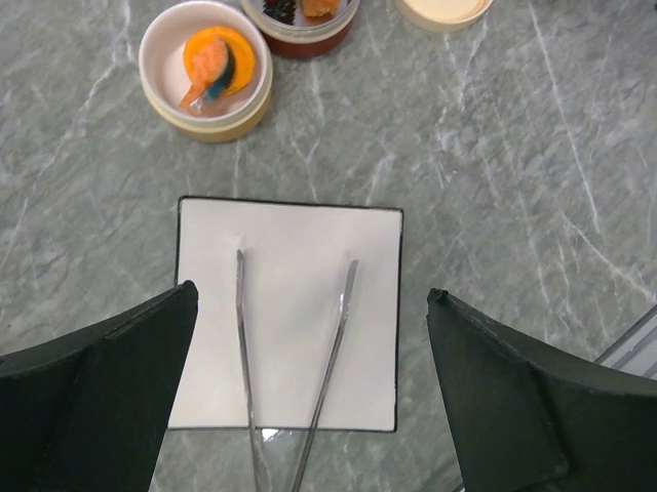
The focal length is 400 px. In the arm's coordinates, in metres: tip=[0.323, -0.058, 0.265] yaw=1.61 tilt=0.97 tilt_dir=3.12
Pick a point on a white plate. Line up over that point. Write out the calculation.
White plate: pixel (300, 248)
Spot straight below the gripper: (299, 287)
Offset right in the picture ≈ -0.001 m
Offset up in the picture ≈ 0.038 m
Picture right, in the arm's axes = (cos(yaw), sin(yaw)) = (cos(1.61), sin(1.61)) = (-0.039, 0.999)
Picture up, in the arm's axes = (-sin(yaw), cos(yaw)) = (-0.999, -0.039)
Move = offset right * picture right + offset up * picture up = -0.001 * (-0.039, 0.999) + 0.038 * (-0.999, -0.039) = (-0.038, -0.002) m
New position = tip + move = (0.323, -0.058) + (-0.038, -0.002) = (0.285, -0.060) m
Length of the move = sqrt((-0.038)^2 + (-0.002)^2) = 0.038 m
Lined up to begin with (within 0.02 m)? 0.038 >= 0.02, so no
